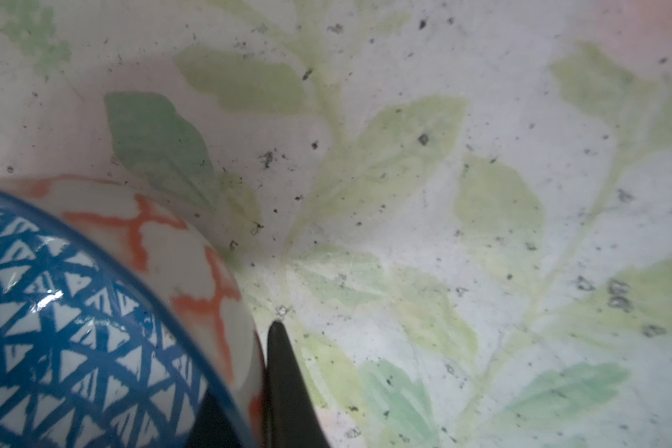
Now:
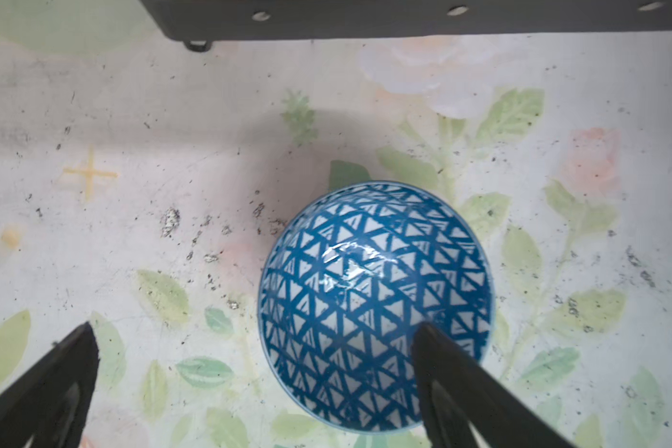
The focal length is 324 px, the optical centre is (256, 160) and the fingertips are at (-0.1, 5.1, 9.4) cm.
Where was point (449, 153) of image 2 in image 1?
[321, 33]
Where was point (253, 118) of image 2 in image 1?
out of view
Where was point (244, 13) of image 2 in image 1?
out of view
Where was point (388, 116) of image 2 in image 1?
out of view
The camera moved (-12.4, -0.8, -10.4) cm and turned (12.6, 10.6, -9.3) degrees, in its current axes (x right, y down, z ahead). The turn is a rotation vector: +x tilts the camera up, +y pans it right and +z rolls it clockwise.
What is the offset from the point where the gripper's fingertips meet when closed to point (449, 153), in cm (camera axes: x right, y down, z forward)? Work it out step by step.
Same point in image 1: (321, 33)
Lens distortion: small
With the camera's turn undone = (321, 33) rotated by (-12.6, -10.6, 9.3) degrees = (271, 118)
Disparity in x = 271 - 449 = -178 px
Pixels from centre = 271 - 256 = 15 px
Depth = (focal length * move right - pixels from centre * move ahead) / disparity = (324 * (-12.4) - 15 * (-10.4)) / (-178) = (-4017.6 - (-156)) / (-178) = -3861.6 / (-178) = 21.7 cm
Right of the camera = (x - centre x) * depth / focal length = (449 - 256) * 21.7 / 324 = 12.9 cm
Down from the camera = (y - centre y) * depth / focal length = (153 - 160) * 21.7 / 324 = -0.5 cm
From the fingertips = (right, down, depth) - fingertips = (12.9, -0.5, 21.7) - (-0.1, 5.1, 9.4) = (13.0, -5.6, 12.3) cm
Between the fingers? no
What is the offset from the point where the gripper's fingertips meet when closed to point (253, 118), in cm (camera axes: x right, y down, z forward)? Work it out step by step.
Same point in image 1: out of view, so can't triangulate
Depth by eye ≈ 21.2 cm
Right of the camera = (x - centre x) * depth / focal length = (253 - 256) * 21.2 / 324 = -0.2 cm
Down from the camera = (y - centre y) * depth / focal length = (118 - 160) * 21.2 / 324 = -2.7 cm
From the fingertips = (right, down, depth) - fingertips = (-0.2, -2.7, 21.2) - (-0.1, 5.1, 9.4) = (-0.1, -7.8, 11.8) cm
Between the fingers? no
